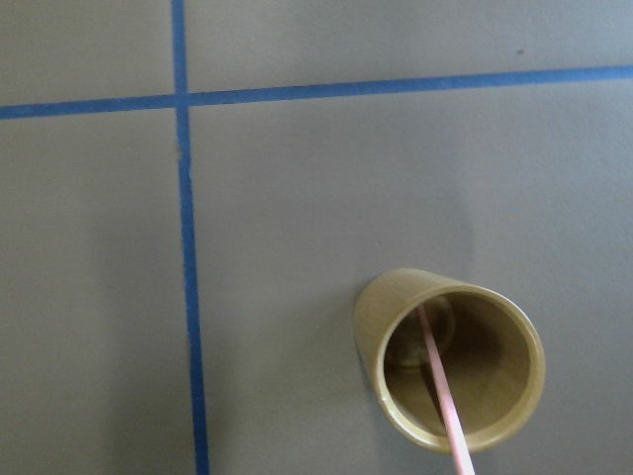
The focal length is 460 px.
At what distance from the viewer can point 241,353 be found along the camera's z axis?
35.0 centimetres

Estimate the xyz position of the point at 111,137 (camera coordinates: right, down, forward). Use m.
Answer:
(-0.157, -0.075, 0.349)

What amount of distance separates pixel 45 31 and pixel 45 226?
0.149 m

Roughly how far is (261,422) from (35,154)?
26.8cm

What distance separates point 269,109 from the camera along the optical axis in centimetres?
34.9

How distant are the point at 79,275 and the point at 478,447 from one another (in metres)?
0.298

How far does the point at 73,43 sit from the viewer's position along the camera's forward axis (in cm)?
34.9

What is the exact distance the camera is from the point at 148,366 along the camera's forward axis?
0.350m

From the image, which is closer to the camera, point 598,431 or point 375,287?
point 375,287

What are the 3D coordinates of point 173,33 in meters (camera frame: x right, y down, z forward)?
(-0.110, -0.155, 0.349)

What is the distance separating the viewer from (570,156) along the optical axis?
350mm

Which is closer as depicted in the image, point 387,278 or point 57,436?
point 387,278

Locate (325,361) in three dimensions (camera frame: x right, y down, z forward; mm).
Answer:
(6, 96, 350)

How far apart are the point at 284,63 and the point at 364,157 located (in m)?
0.094

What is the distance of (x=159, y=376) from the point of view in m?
0.350

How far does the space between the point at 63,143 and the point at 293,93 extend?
0.588 feet

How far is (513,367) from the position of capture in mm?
243

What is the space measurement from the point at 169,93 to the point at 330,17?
5.36 inches

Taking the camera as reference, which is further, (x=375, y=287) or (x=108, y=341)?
(x=108, y=341)

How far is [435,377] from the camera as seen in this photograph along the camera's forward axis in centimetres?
25.4

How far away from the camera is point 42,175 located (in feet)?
1.143
